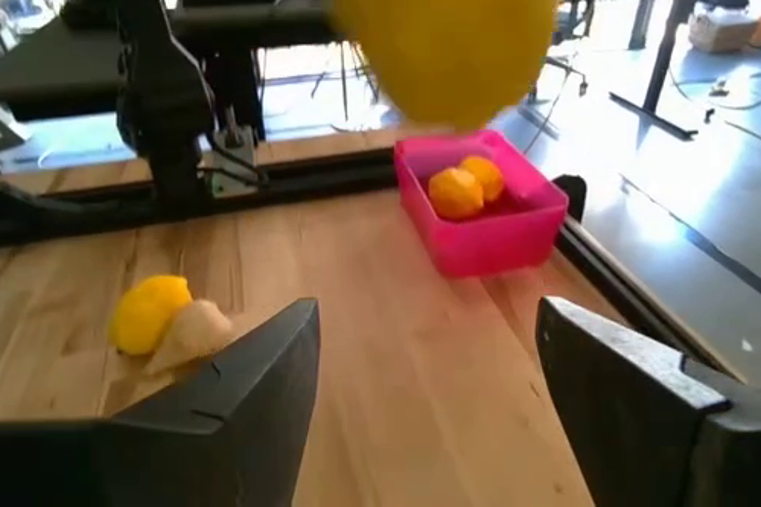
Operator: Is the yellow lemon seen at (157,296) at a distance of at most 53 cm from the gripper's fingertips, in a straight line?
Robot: yes
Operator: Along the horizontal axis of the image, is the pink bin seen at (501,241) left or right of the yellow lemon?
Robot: right
